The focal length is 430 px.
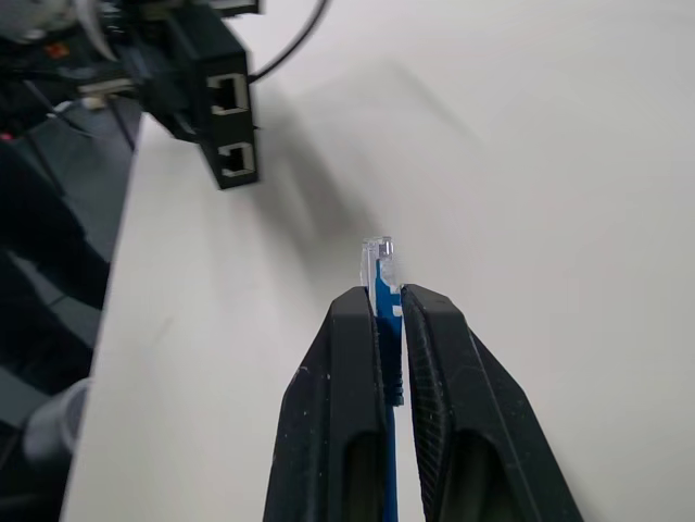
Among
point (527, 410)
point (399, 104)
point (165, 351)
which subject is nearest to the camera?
point (527, 410)

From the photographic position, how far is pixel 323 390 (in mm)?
65

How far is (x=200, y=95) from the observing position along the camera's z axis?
14.4 cm

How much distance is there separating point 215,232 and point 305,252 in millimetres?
69

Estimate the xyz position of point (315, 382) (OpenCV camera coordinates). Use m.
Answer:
(-0.004, 0.019, 0.068)

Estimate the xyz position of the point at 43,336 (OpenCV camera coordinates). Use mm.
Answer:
(-607, 155, 863)

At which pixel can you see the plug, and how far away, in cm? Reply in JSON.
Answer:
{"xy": [377, 256], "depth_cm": 9.7}

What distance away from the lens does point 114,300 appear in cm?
25.6

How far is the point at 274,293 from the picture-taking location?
22.1cm

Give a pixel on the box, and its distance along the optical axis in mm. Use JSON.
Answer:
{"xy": [218, 91], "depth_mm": 146}

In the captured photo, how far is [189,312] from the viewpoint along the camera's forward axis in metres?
0.23

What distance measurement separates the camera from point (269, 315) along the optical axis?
0.21 meters

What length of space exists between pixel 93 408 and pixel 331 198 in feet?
0.55

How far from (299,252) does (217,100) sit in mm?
102

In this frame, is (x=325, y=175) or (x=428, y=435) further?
(x=325, y=175)

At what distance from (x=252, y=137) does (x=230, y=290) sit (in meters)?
0.10

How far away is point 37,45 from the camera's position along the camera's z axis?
0.26 meters

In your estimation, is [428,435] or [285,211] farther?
[285,211]

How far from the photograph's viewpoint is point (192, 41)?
14.3cm
